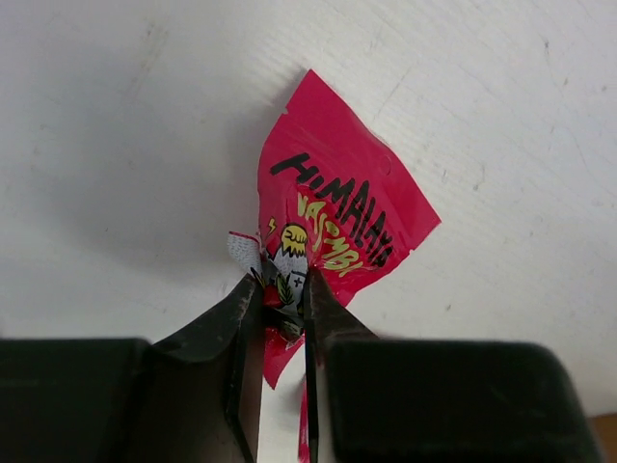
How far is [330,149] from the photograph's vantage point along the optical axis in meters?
0.135

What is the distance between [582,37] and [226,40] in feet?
0.460

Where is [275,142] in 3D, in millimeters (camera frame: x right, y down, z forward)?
(-9, -32, 132)

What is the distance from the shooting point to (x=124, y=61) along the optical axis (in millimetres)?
123

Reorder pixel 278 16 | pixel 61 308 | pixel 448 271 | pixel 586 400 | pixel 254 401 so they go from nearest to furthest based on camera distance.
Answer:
pixel 254 401 → pixel 278 16 → pixel 61 308 → pixel 448 271 → pixel 586 400

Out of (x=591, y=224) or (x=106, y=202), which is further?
(x=591, y=224)

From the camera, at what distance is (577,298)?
0.672 feet

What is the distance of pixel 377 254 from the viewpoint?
5.88 inches

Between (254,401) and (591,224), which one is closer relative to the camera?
(254,401)

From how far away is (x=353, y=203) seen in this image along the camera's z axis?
0.456 ft

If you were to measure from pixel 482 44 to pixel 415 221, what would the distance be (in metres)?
0.072

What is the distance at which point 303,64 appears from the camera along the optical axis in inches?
5.25

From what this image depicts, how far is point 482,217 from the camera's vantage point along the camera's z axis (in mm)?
173

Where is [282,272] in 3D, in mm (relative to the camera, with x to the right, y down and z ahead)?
(-6, 12, 127)

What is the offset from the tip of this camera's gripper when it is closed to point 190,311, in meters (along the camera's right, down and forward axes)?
(-0.042, 0.016, 0.012)

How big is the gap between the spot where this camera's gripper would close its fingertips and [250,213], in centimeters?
2.9

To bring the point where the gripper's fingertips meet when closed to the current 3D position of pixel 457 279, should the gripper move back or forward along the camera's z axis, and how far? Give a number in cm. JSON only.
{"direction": "forward", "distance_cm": 3.4}

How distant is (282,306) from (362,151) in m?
0.063

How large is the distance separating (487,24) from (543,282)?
13.0 centimetres

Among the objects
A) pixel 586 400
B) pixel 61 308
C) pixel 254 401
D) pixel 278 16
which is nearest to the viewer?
pixel 254 401

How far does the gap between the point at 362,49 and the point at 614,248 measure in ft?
0.562

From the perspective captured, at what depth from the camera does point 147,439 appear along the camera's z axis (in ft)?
0.133

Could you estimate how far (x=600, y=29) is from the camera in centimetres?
15.0

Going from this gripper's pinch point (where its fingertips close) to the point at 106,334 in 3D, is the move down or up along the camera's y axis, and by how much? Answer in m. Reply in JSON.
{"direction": "down", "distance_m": 0.025}

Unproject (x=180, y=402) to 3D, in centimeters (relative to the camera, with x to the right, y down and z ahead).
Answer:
(-1.6, 2.2, 5.0)

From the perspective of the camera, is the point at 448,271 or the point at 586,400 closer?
the point at 448,271

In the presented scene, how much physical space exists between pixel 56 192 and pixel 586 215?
0.765 feet
